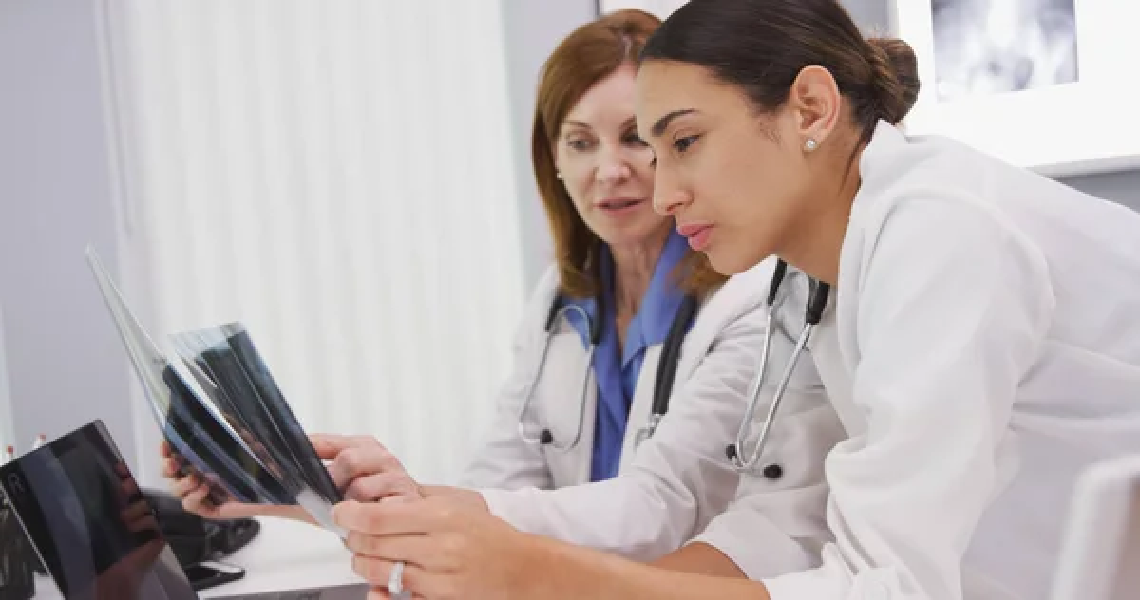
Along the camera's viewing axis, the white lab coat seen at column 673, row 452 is 1.65 meters out.
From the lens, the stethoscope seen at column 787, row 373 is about 1.47 meters away.
